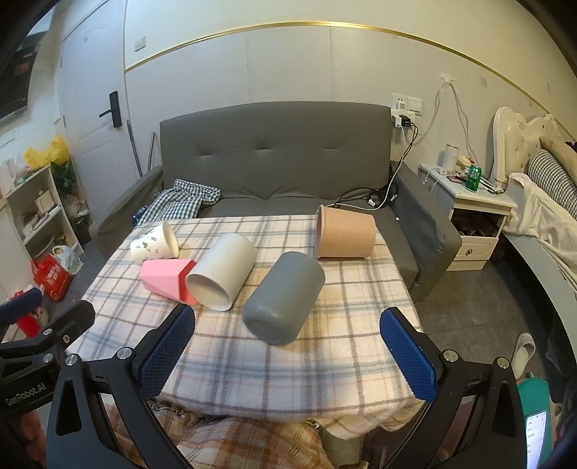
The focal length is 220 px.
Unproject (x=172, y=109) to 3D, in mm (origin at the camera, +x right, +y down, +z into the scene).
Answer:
(-643, -732, 945)

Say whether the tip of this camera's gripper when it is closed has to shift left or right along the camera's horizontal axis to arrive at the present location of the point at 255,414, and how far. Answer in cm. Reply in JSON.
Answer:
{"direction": "left", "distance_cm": 3.6}

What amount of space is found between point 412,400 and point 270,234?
0.37 meters

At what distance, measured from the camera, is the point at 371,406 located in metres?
0.18

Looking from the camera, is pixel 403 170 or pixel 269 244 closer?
pixel 269 244

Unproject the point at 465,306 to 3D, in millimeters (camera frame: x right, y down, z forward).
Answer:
(857, 312, 791)

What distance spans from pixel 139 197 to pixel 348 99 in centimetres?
112.8

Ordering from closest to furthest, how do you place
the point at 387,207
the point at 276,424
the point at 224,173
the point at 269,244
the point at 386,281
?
the point at 276,424 → the point at 386,281 → the point at 269,244 → the point at 387,207 → the point at 224,173

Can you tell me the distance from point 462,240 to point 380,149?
1.999 feet

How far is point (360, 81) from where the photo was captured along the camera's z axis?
80.8cm

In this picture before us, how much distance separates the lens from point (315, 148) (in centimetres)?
92.3

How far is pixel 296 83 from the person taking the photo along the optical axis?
855 millimetres

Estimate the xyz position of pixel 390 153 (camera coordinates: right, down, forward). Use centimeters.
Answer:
(51.3, -45.1, 97.7)

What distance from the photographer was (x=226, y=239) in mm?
321

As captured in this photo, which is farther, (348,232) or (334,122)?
(334,122)

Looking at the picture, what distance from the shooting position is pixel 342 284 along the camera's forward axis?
0.33m

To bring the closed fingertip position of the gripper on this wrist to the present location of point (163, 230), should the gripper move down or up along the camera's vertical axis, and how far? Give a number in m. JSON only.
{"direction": "up", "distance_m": 0.058}

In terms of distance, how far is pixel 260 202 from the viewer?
100.6 centimetres

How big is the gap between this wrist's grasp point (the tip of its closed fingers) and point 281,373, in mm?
142

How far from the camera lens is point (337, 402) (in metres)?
0.18

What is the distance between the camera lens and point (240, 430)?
0.563 feet

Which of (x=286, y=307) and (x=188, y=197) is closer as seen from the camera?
(x=286, y=307)

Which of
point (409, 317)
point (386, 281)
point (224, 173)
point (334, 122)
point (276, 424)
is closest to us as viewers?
point (276, 424)

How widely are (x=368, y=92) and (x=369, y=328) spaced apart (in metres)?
1.04

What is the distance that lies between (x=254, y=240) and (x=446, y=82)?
1.24m

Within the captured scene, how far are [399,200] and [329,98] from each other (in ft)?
1.89

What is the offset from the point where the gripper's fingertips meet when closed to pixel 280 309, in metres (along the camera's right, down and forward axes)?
(-0.010, 0.032, 0.092)
